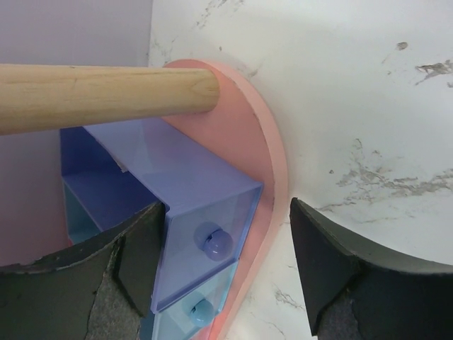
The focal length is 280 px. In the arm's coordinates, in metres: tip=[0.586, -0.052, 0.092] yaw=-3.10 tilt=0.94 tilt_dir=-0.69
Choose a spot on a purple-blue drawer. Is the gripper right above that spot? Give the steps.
Purple-blue drawer: at (178, 184)
Where the gripper would land: (281, 183)
Error right in the image ≈ -0.029 m
Error up in the image ≈ 0.008 m
Image right, in the arm's axes = (cos(yaw), sin(yaw)) = (cos(-3.10), sin(-3.10)) = (-0.999, -0.042)
Image up, in the arm's axes = (-sin(yaw), cos(yaw)) = (0.042, -0.999)
Move = error right × image right + error up × image up = -0.029 × (-0.999, -0.042) + 0.008 × (0.042, -0.999) = (0.029, -0.007) m
New position = tip + move = (0.586, -0.052) + (0.029, -0.007) = (0.615, -0.059) m
Distance to move = √(0.029² + (-0.007)²) = 0.030 m
Lined up (within 0.02 m)? 0.030 ≥ 0.02, so no
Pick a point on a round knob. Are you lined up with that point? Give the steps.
Round knob: at (214, 241)
Where the gripper would land: (281, 183)
Error right in the image ≈ -0.013 m
Error up in the image ≈ -0.027 m
Image right, in the arm's axes = (cos(yaw), sin(yaw)) = (cos(-3.10), sin(-3.10)) = (-0.999, -0.042)
Image up, in the arm's axes = (-sin(yaw), cos(yaw)) = (0.042, -0.999)
Move = error right × image right + error up × image up = -0.013 × (-0.999, -0.042) + (-0.027) × (0.042, -0.999) = (0.012, 0.028) m
New position = tip + move = (0.586, -0.052) + (0.012, 0.028) = (0.598, -0.024) m
Distance to move = √(0.012² + 0.028²) = 0.030 m
Lined up (within 0.02 m)? 0.030 ≥ 0.02, so no
